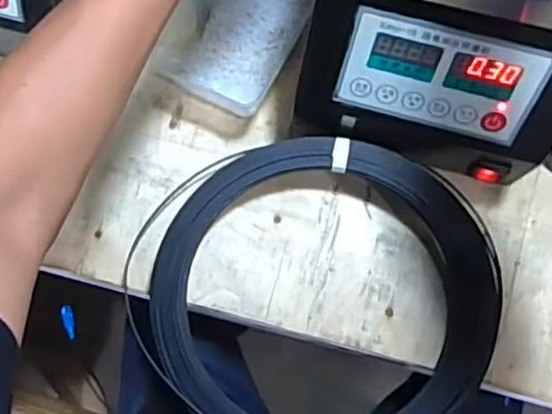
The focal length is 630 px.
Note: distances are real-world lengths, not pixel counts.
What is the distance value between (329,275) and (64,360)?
682mm

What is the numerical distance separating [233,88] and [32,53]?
0.330m

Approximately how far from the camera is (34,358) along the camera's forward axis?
107.6cm

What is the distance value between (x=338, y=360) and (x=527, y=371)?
0.866 meters

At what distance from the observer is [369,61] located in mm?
518

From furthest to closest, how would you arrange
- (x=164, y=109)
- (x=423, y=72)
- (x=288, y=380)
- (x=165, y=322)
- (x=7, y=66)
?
(x=288, y=380), (x=164, y=109), (x=165, y=322), (x=423, y=72), (x=7, y=66)

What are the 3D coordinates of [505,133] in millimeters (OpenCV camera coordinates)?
(189, -60, 536)

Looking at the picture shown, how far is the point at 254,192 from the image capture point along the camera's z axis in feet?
2.142

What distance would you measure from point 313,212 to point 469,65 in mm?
210

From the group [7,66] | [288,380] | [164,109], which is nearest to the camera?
[7,66]

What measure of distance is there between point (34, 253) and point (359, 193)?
1.260ft

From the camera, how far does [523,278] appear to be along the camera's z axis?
25.00 inches

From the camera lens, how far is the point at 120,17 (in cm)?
36.0

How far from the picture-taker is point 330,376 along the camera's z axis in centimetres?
145.3

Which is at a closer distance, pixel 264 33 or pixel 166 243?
pixel 166 243

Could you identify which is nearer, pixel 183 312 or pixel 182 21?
pixel 183 312

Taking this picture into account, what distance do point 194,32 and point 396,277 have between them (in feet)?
1.090

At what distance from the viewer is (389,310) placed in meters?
0.627

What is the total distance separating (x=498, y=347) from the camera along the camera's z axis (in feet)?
2.034

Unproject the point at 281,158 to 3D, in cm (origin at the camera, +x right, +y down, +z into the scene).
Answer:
(0.5, -4.5, 59.6)

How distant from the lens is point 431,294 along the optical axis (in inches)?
24.72

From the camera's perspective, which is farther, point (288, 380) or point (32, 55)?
point (288, 380)

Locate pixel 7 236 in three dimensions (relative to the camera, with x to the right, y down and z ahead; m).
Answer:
(-0.139, 0.015, 0.316)
